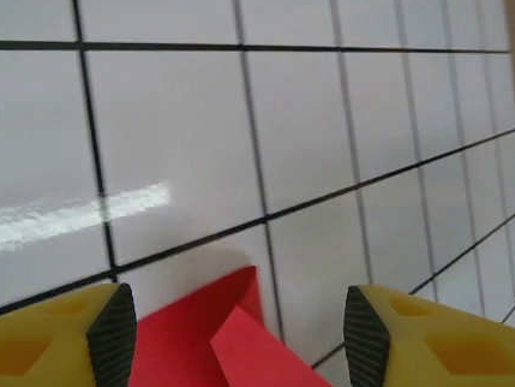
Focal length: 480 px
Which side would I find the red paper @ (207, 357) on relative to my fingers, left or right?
For the red paper @ (207, 357), it's left.
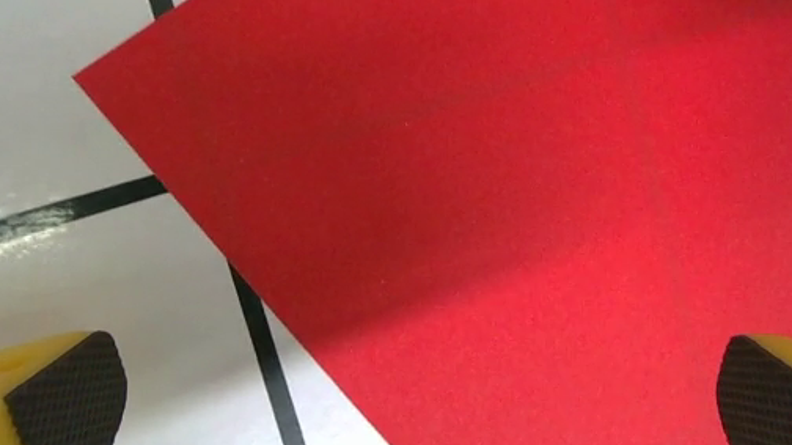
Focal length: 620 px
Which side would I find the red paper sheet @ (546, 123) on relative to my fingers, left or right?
For the red paper sheet @ (546, 123), it's right.
